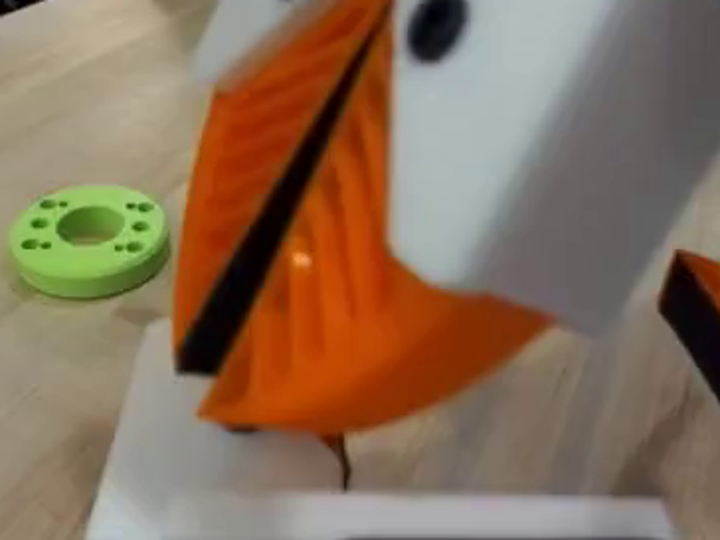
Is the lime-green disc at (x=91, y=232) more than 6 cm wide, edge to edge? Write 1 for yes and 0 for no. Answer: 1
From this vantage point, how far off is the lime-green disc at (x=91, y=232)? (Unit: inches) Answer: approximately 17.4 in
